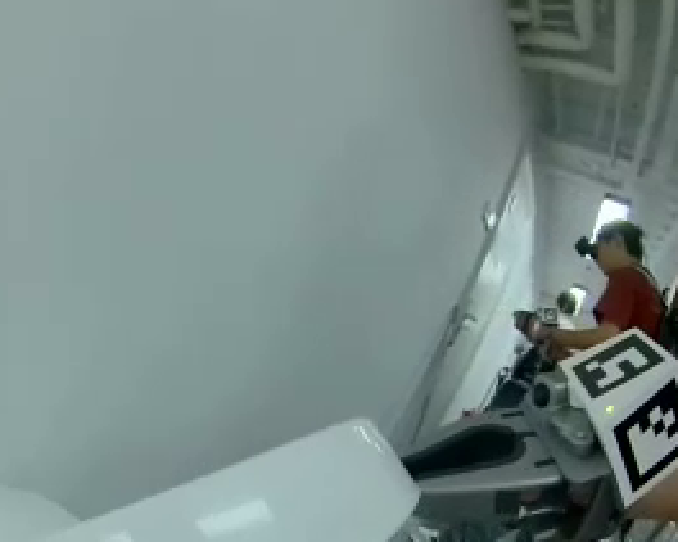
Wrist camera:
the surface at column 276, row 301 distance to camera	88.1 centimetres.
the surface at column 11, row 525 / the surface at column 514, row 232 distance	294.6 centimetres.
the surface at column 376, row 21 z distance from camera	92.6 centimetres.
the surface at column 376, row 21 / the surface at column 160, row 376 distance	94.0 centimetres.
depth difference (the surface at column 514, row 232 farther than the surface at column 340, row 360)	147.4 centimetres.
